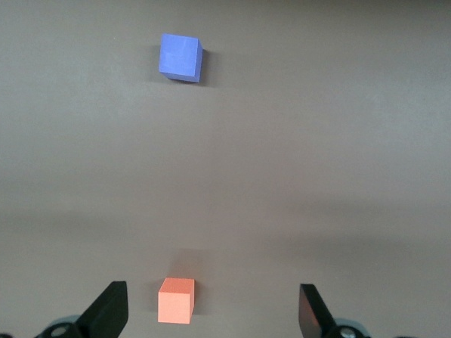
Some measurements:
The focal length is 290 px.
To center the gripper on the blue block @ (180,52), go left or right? left
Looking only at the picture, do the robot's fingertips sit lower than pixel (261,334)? no
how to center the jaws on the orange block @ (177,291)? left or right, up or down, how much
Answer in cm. 9.7 cm to the left; 19.4 cm down
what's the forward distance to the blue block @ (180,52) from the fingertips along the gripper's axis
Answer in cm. 33.6 cm
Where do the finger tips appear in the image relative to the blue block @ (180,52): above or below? below
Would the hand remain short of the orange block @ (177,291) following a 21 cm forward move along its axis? yes
